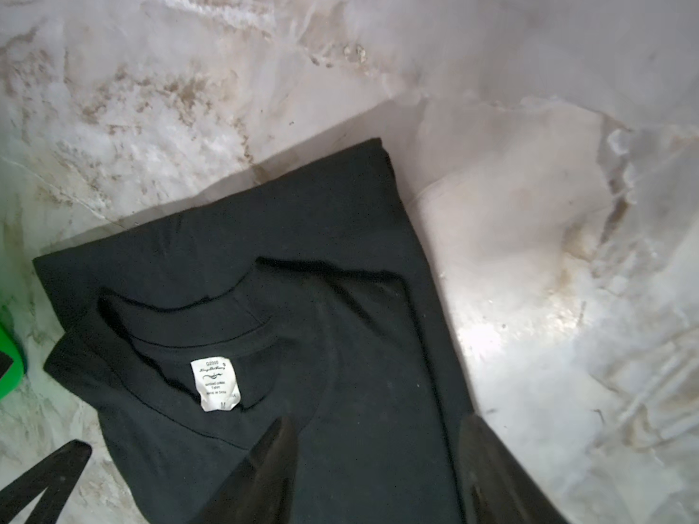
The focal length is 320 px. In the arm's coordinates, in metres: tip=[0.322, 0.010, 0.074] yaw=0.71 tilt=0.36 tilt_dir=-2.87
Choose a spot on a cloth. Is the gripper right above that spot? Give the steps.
Cloth: at (315, 337)
Where the gripper would land: (419, 337)
Gap right in the image ≈ -0.050 m
Gap up in the image ≈ -0.009 m
Image right, in the arm's axes = (cos(yaw), sin(yaw)) = (cos(0.71), sin(0.71)) = (0.758, 0.652)
Image up, in the arm's axes = (-sin(yaw), cos(yaw)) = (-0.652, 0.758)
Move = gap right × image right + gap up × image up = -0.050 × (0.758, 0.652) + (-0.009) × (-0.652, 0.758) = (-0.032, -0.039) m
Target = tip + move = (0.322, 0.010) + (-0.032, -0.039) = (0.290, -0.029) m
Length of the move = √((-0.032)² + (-0.039)²) = 0.050 m
Lined up (within 0.02 m)? 0.050 ≥ 0.02, so no
